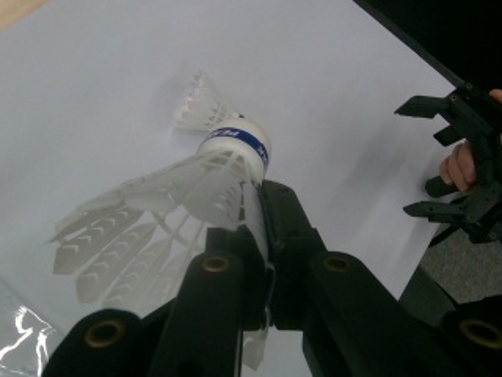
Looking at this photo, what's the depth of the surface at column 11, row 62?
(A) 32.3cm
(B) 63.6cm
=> (A)
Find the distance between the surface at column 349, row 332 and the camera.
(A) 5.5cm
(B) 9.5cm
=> (A)
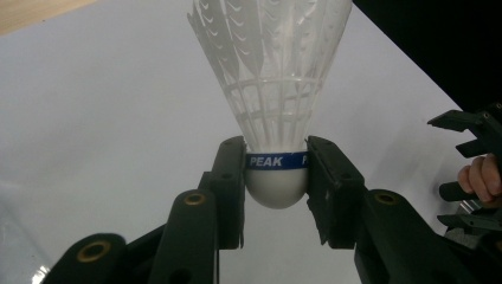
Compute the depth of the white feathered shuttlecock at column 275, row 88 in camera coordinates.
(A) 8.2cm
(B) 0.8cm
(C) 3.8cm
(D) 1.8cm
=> (A)
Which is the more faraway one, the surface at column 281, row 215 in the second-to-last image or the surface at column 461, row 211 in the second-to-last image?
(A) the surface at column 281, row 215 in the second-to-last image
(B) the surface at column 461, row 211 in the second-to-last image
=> (B)
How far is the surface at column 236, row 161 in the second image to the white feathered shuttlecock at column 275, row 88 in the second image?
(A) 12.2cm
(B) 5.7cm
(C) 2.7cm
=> (C)
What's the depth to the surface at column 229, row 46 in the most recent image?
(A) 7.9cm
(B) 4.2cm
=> (A)
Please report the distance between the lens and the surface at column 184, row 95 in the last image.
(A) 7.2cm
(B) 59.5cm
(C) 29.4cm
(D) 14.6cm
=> (C)
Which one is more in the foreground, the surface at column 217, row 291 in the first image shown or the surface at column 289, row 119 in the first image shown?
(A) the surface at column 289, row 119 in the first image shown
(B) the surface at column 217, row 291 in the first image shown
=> (B)
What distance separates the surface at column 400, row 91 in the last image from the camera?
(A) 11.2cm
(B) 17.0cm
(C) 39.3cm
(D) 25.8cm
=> (C)
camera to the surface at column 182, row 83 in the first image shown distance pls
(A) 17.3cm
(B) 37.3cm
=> (B)
